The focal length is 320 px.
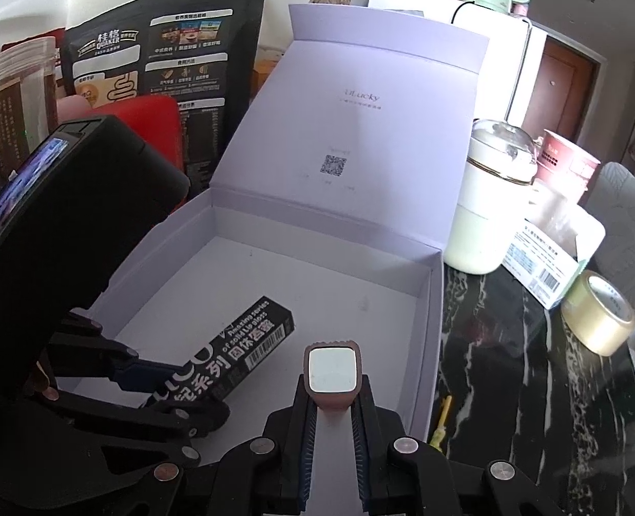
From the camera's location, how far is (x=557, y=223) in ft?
0.952

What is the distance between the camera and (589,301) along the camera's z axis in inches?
9.82

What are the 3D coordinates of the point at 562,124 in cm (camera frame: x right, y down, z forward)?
(269.3, -164.1, 254.3)

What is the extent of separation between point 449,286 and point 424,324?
0.110m

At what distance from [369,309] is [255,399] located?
4.74 inches

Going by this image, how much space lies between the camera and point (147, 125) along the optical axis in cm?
19.4

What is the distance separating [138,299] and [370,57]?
0.335m

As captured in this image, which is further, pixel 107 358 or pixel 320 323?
pixel 320 323

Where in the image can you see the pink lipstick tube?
(332, 374)

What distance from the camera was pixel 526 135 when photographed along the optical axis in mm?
255

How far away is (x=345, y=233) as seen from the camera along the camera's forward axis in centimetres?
26.7

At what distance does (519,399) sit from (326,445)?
0.529 ft

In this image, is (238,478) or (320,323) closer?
(238,478)

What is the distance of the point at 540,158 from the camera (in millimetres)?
316

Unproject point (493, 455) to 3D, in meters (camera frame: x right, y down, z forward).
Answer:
(0.120, 0.131, 0.159)

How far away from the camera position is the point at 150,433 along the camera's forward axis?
90 mm

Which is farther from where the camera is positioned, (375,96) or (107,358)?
(375,96)

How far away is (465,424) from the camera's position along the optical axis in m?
0.179
